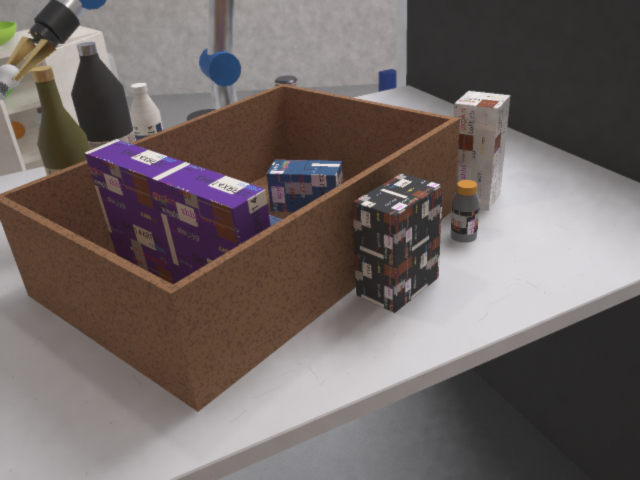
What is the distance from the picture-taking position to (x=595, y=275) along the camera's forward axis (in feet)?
2.975

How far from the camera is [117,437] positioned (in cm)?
69.5

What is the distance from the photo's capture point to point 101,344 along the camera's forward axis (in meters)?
0.833

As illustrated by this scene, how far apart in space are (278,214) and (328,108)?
23.2cm

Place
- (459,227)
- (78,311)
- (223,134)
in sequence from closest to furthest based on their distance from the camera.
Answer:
(78,311) < (459,227) < (223,134)

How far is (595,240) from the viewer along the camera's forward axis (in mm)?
989

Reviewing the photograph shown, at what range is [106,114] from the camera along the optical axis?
41.24 inches

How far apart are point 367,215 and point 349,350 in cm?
17.7

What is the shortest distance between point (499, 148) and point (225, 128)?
0.495 metres

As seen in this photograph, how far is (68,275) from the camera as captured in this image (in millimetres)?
802

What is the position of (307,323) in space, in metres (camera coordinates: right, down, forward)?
(-0.017, 0.114, 0.845)

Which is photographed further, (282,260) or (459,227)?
(459,227)

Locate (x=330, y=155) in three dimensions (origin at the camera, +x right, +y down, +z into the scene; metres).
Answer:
(0.021, -0.168, 1.231)

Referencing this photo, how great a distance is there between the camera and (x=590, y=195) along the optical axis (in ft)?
3.674

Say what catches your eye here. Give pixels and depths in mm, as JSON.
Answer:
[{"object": "bottle", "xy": [465, 212], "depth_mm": 979}]

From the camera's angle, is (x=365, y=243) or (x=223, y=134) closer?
(x=365, y=243)

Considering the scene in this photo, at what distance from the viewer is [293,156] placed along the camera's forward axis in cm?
130.3

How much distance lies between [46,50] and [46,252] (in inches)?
23.35
